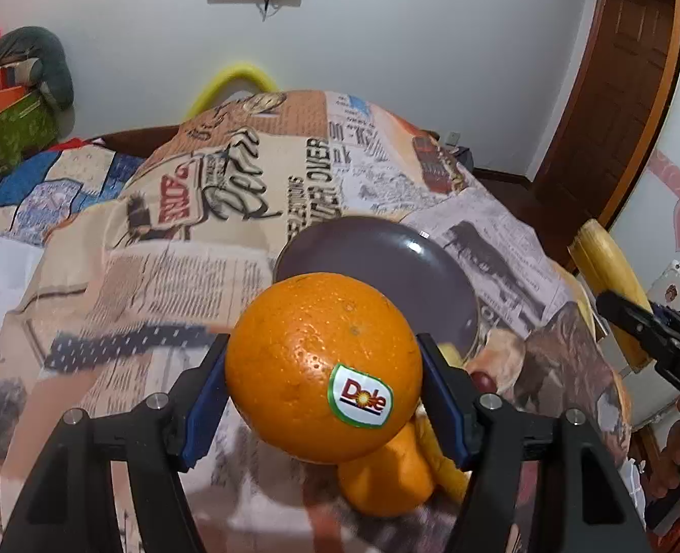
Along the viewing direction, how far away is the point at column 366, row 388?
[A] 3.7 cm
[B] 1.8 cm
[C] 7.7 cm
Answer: C
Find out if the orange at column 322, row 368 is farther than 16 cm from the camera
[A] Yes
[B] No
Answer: B
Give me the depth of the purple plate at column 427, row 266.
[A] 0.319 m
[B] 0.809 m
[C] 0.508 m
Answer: A
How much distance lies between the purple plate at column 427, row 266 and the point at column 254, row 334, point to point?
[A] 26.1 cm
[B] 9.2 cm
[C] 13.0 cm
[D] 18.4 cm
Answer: A
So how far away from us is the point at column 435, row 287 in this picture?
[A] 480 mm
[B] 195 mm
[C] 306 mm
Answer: C
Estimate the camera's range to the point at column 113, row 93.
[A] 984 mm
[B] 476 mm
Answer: A
